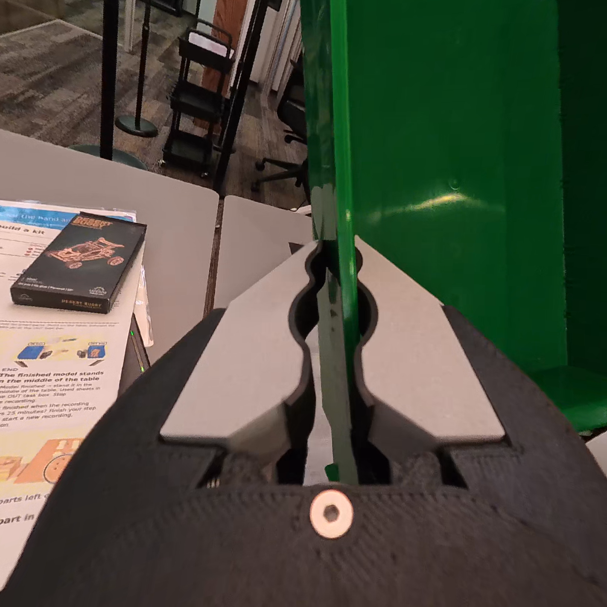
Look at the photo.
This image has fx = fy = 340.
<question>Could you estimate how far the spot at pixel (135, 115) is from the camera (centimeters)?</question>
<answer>Estimated at 240 cm.</answer>
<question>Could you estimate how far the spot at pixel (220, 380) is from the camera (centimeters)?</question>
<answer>Estimated at 8 cm.</answer>
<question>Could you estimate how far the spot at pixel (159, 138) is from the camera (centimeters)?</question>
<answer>Estimated at 229 cm.</answer>
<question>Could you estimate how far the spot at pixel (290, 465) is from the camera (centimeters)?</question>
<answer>Estimated at 39 cm.</answer>
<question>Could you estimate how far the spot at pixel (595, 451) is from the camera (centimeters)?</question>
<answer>Estimated at 61 cm.</answer>
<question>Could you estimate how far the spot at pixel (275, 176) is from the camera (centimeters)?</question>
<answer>Estimated at 224 cm.</answer>
